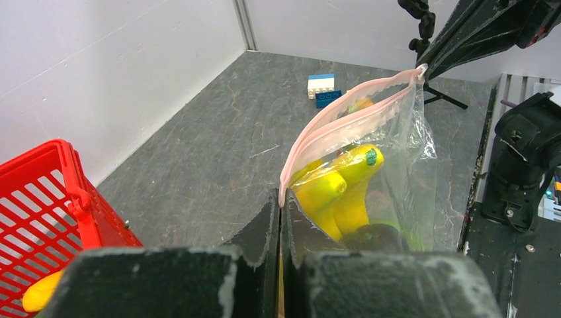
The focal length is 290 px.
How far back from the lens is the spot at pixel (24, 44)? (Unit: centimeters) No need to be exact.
50 cm.

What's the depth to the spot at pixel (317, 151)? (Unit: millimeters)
163 mm.

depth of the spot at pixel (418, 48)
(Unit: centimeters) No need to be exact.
53 cm.

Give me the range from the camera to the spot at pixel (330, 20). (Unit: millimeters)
779 mm.

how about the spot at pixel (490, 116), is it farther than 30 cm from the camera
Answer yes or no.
Yes.

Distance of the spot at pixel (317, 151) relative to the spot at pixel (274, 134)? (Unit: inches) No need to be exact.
20 in.

